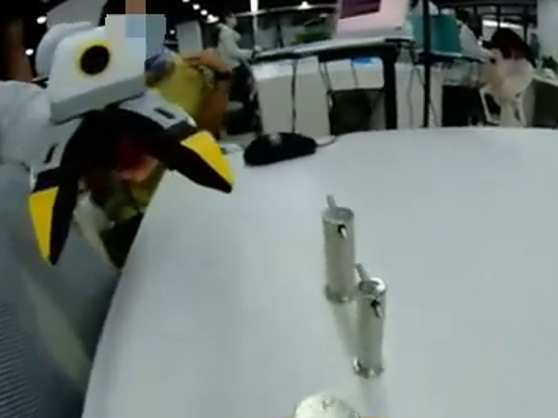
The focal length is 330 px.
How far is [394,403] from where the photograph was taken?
0.471ft

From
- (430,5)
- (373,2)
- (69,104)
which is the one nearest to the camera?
(69,104)

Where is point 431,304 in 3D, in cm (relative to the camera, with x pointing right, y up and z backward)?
(10.4, -6.3, -20.2)

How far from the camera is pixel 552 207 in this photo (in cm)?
29.3

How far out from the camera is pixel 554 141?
0.521m

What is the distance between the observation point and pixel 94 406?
6.46 inches

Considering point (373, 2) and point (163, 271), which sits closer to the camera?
point (163, 271)

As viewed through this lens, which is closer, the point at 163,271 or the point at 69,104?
the point at 69,104

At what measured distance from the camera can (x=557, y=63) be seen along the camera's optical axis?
2.717 m

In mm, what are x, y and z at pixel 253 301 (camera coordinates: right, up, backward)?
(-19, -66, -234)

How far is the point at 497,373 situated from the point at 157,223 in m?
0.365

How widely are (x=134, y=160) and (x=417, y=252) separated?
0.809 feet

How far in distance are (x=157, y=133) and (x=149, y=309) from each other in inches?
5.28

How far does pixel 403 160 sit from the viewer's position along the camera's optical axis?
439 millimetres

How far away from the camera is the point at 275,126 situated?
201.1cm

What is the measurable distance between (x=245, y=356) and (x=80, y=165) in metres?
0.181

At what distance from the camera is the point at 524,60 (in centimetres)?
155.3

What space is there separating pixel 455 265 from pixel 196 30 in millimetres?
5898

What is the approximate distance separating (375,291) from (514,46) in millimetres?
2296

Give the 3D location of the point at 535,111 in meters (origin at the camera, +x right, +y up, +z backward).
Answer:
(2.764, 1.269, -2.808)

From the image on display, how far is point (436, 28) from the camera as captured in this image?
4.811ft

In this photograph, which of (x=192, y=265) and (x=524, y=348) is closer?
(x=524, y=348)

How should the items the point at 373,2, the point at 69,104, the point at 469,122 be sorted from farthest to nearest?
1. the point at 469,122
2. the point at 373,2
3. the point at 69,104
